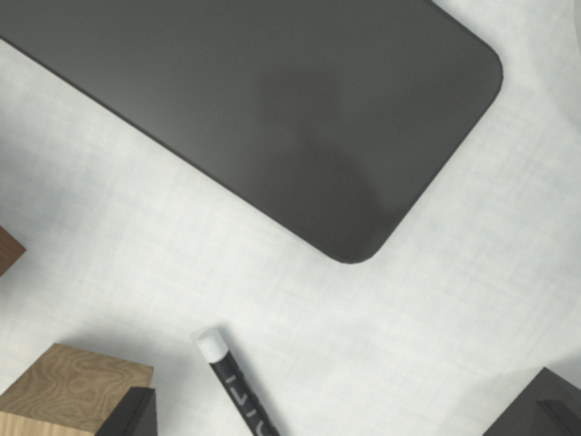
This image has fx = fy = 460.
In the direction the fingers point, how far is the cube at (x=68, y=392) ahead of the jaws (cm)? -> 3.1 cm along the approach axis.
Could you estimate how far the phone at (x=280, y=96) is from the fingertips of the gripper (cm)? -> 8.7 cm.
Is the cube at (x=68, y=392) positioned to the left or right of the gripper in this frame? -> The cube at (x=68, y=392)? left.
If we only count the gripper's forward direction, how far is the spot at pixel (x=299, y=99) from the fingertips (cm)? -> Approx. 4.4 cm.
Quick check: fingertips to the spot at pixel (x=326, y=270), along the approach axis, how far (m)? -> 0.053 m or so.
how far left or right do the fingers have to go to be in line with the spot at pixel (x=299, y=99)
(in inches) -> Probably 0.4 in left.
